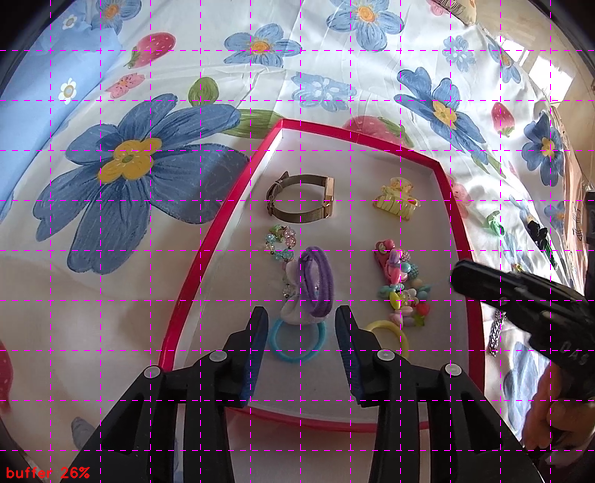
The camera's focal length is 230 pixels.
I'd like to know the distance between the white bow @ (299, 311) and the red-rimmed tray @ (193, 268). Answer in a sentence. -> The real-world distance between the white bow @ (299, 311) and the red-rimmed tray @ (193, 268) is approximately 7.2 centimeters.
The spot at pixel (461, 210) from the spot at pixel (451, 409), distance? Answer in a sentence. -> The spot at pixel (461, 210) and the spot at pixel (451, 409) sit about 28.7 centimeters from each other.
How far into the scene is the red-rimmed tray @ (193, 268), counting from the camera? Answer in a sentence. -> Measured from the camera, the red-rimmed tray @ (193, 268) is 13.4 centimeters away.
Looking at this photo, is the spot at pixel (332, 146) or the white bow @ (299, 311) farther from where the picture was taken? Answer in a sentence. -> When the spot at pixel (332, 146) and the white bow @ (299, 311) are compared by camera distance, the farther is the spot at pixel (332, 146).
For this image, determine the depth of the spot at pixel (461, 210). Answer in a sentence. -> Relative to the camera, the spot at pixel (461, 210) sits at a depth of 25.0 centimeters.
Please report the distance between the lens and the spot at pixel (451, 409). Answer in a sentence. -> The spot at pixel (451, 409) lies at roughly 4.6 centimeters from the camera.
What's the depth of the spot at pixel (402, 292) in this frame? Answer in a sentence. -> The camera sees the spot at pixel (402, 292) at a depth of 16.0 centimeters.
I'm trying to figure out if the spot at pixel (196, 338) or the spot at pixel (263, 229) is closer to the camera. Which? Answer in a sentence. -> Between the spot at pixel (196, 338) and the spot at pixel (263, 229), the one that comes first in depth is the spot at pixel (196, 338).
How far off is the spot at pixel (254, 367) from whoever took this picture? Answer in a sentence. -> Along the camera's viewing axis, the spot at pixel (254, 367) is 8.0 centimeters out.
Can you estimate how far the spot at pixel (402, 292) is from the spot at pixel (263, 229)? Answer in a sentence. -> Measured point to point, the spot at pixel (263, 229) and the spot at pixel (402, 292) are 12.1 centimeters apart.
